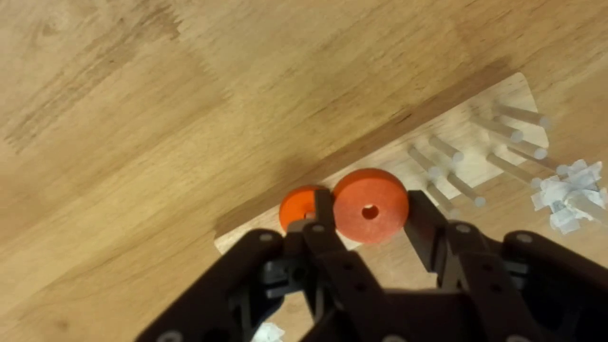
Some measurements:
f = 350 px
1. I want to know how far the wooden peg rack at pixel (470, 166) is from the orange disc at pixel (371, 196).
9.4 centimeters
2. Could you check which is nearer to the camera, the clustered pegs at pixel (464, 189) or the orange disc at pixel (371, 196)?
the orange disc
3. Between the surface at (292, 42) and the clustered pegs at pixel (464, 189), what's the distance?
13.0 centimeters
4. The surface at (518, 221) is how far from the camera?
24.3 centimeters
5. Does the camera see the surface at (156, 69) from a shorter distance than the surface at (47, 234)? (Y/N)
Y
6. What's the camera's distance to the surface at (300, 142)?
22.1 centimeters
